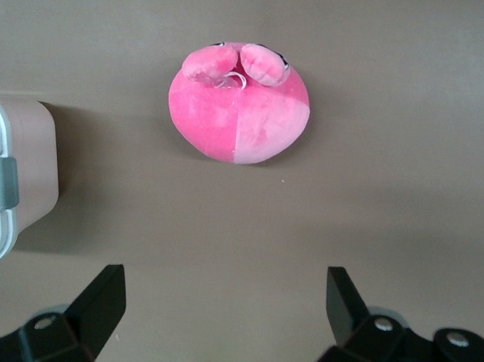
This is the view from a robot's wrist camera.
What is the forward (approach-axis) distance from the jaw tips to the bright-pink toy? Roughly is fine. Around 0.24 metres forward.
In the picture from the camera on the wrist, what's the up/down difference between the bright-pink toy and the gripper's direction line? Roughly is fine. Roughly 0.08 metres up.
